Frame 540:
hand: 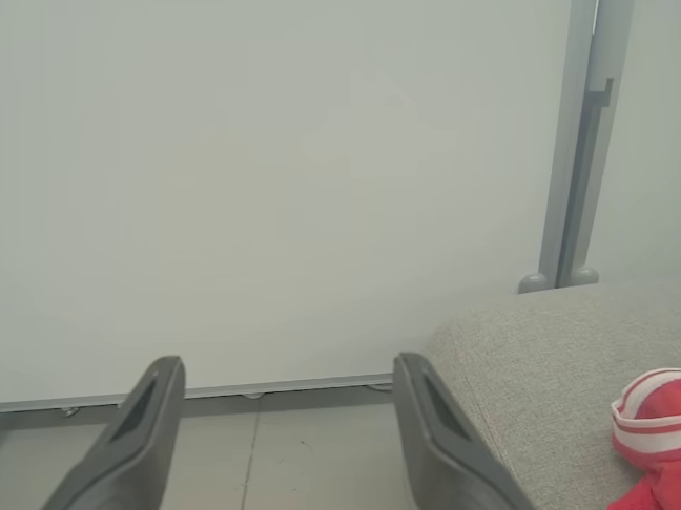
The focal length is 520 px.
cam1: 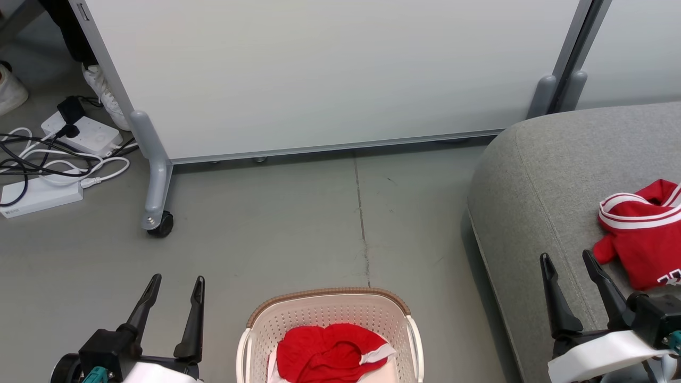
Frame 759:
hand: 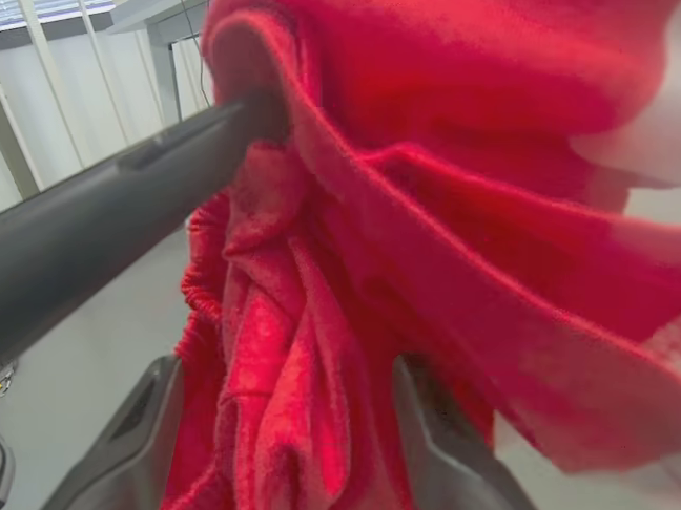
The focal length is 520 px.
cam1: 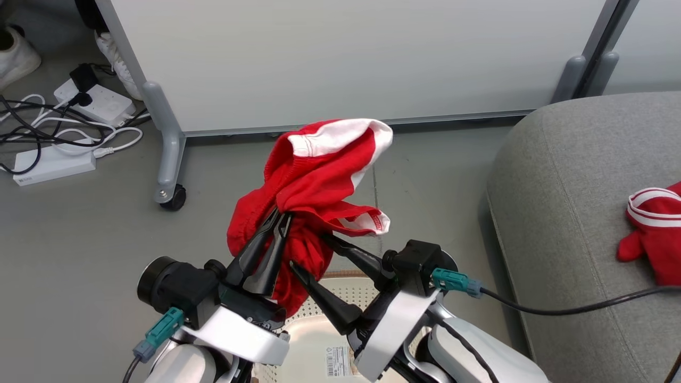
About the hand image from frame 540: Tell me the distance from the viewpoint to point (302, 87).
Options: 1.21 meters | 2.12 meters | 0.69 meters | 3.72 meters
0.69 meters
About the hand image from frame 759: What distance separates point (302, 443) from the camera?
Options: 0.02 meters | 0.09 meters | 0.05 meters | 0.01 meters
0.09 meters
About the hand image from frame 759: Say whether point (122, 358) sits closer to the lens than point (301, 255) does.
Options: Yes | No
No
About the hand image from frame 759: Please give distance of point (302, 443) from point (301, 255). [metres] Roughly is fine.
0.04 meters
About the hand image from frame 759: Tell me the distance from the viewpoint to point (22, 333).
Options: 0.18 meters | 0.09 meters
0.09 meters
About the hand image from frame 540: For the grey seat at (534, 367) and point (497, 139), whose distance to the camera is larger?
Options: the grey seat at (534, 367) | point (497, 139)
point (497, 139)
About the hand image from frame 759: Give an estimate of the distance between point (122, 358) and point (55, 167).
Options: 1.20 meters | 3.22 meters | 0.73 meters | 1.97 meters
1.20 meters
